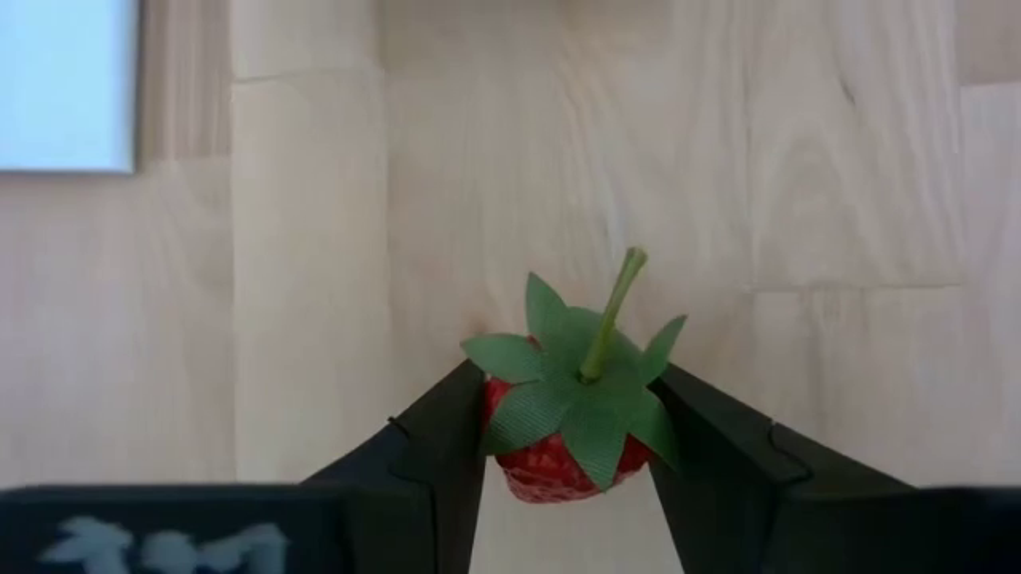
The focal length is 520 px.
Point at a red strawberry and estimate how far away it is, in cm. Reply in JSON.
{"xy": [562, 434], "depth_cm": 8.9}
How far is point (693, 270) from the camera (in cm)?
13.3
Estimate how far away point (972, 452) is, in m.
0.12
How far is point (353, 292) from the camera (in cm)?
14.8
